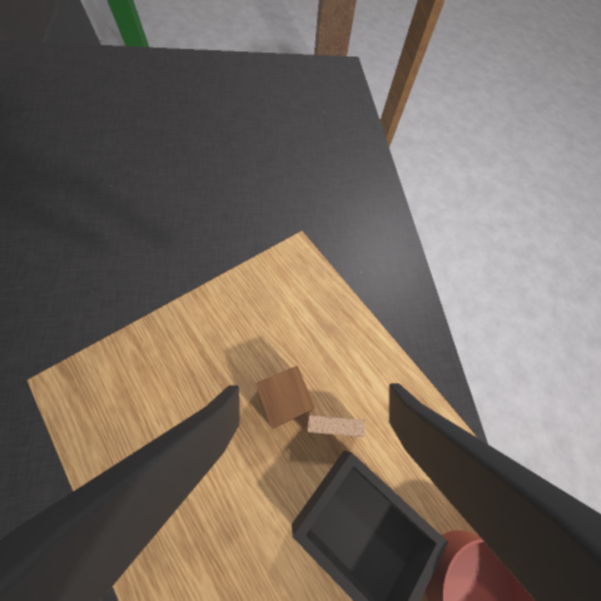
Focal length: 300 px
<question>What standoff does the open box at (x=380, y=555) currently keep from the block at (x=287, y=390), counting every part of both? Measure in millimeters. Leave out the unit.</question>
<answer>53</answer>
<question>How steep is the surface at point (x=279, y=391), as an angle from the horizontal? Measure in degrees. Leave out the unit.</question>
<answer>0</answer>
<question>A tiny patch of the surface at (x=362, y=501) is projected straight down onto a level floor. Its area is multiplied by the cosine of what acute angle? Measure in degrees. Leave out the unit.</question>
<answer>0</answer>
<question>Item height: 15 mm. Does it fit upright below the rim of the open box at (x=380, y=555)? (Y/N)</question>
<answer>Y</answer>
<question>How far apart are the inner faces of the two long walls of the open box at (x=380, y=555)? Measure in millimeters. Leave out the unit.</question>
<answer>69</answer>
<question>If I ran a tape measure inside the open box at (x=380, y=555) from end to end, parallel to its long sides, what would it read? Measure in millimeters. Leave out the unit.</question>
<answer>95</answer>
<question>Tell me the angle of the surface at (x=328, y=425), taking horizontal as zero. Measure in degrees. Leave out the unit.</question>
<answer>0</answer>
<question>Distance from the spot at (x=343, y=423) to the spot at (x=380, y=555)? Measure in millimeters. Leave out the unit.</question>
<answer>122</answer>
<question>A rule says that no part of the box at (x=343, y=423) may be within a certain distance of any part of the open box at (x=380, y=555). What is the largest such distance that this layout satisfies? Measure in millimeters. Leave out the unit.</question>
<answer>14</answer>
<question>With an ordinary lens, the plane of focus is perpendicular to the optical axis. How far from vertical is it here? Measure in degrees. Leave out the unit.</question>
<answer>66</answer>
